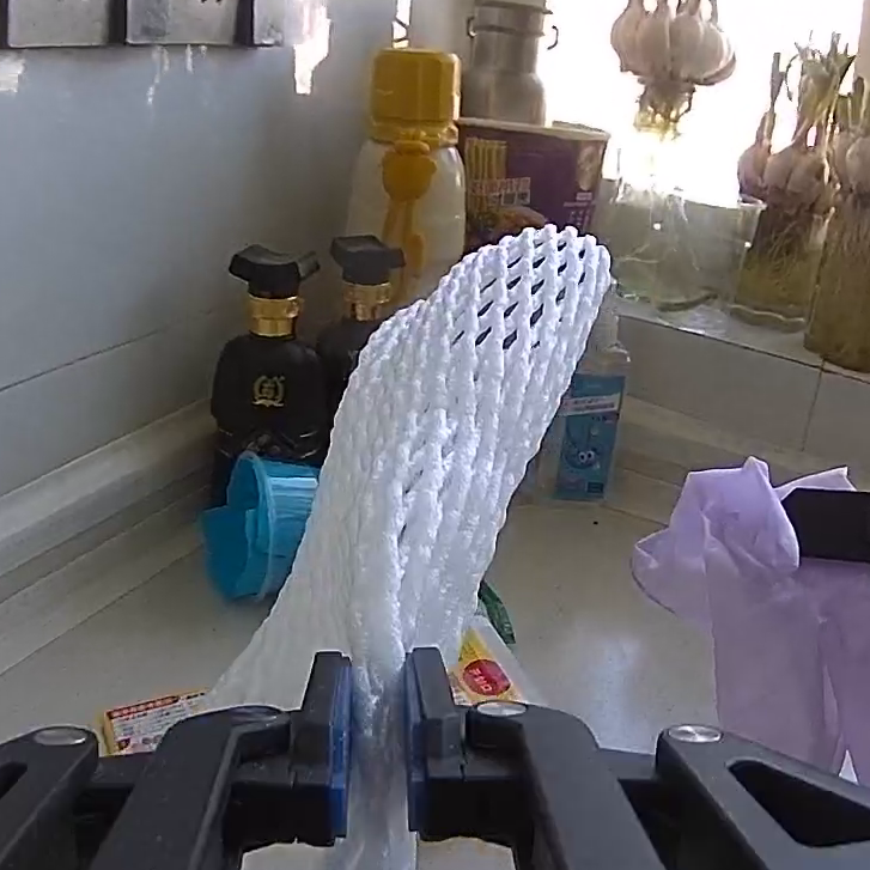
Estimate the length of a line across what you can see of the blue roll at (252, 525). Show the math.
Real size: about 6.7 cm
Edge pixels: (231, 601), (271, 460)
Apparent size = sqrt((271 - 231)^2 + (601 - 460)^2) = 147 px
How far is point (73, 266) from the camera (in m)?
0.359
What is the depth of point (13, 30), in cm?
28.8
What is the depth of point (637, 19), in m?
0.469
